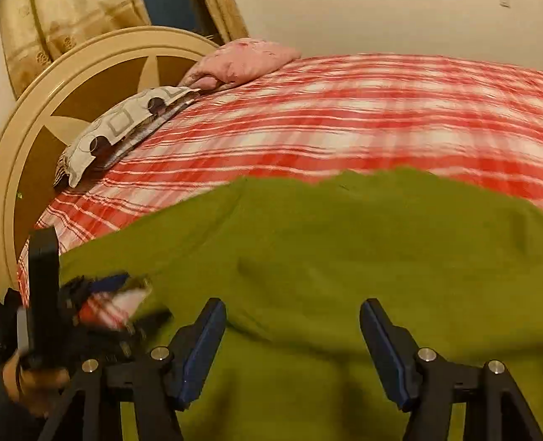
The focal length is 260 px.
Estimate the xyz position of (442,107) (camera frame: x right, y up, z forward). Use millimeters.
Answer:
(322, 224, 377)

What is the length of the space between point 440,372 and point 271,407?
0.402 ft

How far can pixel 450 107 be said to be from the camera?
36.8cm

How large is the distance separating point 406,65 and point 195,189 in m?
0.800

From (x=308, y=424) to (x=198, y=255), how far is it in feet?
0.645

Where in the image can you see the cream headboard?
(80, 85)

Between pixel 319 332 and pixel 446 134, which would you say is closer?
pixel 319 332

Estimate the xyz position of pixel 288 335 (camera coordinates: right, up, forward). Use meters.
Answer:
(0.011, -0.080, 0.165)

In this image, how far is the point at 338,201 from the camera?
253 mm

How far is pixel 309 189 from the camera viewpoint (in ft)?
0.929

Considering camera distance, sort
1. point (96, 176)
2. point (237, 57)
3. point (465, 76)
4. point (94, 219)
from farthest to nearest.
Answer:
1. point (237, 57)
2. point (96, 176)
3. point (465, 76)
4. point (94, 219)

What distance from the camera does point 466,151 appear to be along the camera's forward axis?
26.3 cm

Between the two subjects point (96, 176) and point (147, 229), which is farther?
point (96, 176)

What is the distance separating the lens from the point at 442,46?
1.219 metres

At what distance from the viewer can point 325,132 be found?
0.411m

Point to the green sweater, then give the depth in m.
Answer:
[331, 240], 0.224 m

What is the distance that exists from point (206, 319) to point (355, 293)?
0.123 m

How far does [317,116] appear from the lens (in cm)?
46.3

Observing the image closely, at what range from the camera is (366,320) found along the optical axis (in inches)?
3.82
